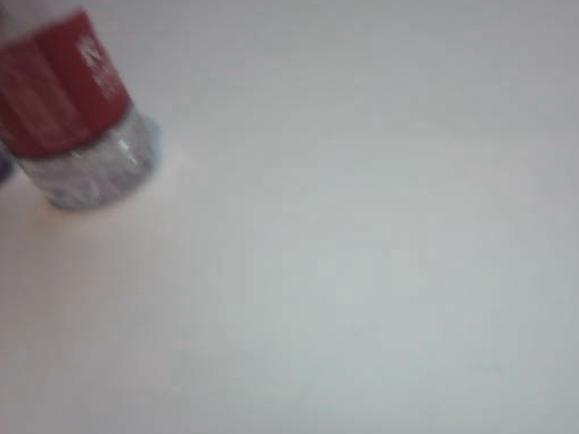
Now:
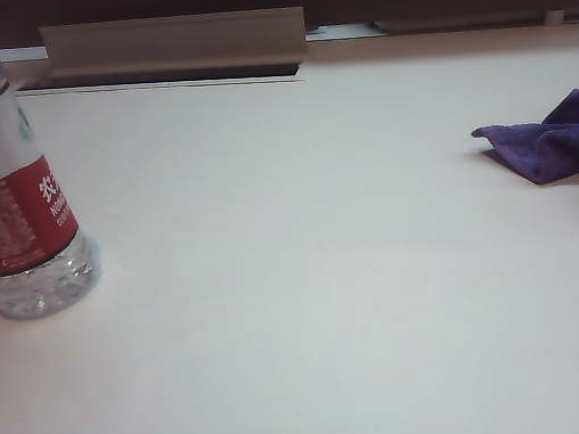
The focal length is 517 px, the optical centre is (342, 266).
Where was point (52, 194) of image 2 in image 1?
[98, 61]
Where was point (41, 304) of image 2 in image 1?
[95, 195]
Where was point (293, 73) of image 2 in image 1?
out of view
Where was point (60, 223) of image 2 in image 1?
[108, 98]
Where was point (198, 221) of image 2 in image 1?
[271, 100]
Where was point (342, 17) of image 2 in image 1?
out of view
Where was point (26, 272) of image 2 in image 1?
[74, 157]
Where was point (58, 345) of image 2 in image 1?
[112, 244]
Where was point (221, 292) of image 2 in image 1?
[296, 189]
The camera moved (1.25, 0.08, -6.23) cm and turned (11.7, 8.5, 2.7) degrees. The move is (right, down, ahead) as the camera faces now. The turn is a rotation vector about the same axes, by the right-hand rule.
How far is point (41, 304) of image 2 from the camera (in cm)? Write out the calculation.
Same point in image 1: (95, 195)
Lens distortion: small
With the camera's turn undone = (95, 195) rotated by (-11.7, -8.5, -2.7) degrees = (-7, 314)
Parallax in x = -7 − 41 = -48 px
Pixels from centre = -7 − 342 = -349 px
Depth = (focal length × move right − pixels from centre × move ahead) ÷ parallax = (517 × 1.25 − (-349) × (-6.23)) ÷ (-48) = (646.25 − 2174.27) ÷ (-48) = -1528.02 ÷ (-48) = 31.8 cm
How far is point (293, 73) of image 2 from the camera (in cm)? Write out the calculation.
Same point in image 1: out of view, so can't triangulate
Depth ≈ 62.2 cm
